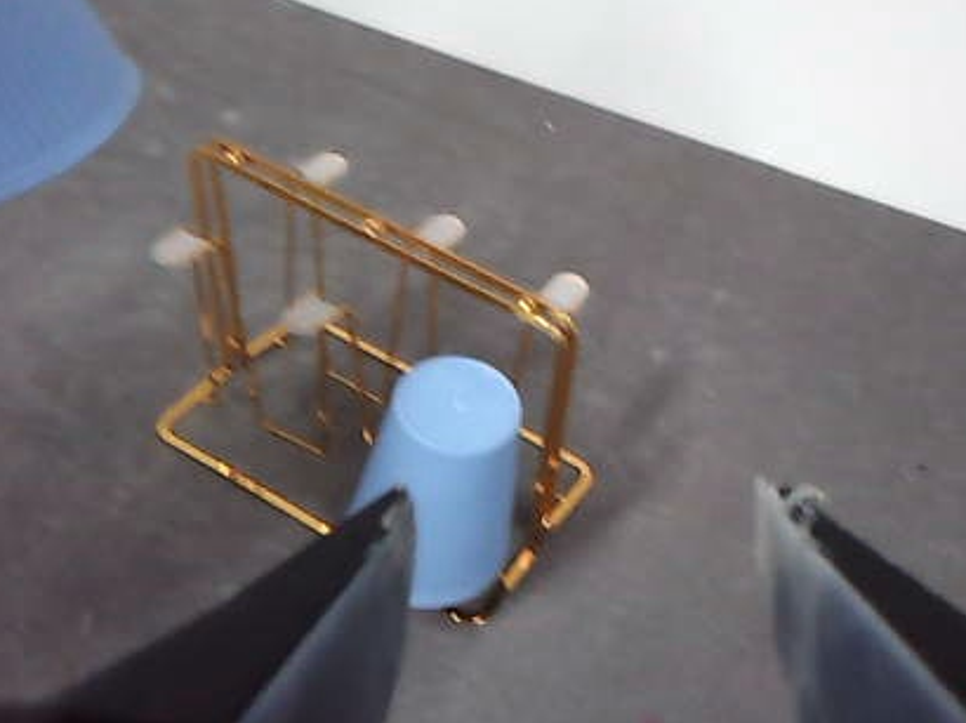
* **the racked cup axial distance ahead of gripper:** 11.4 inches
* **lateral move to align with the racked cup:** Left: 2.8 inches
* **forward end effector travel left to the rack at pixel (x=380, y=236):** 14.9 inches
* **required lateral move for the rack:** Left
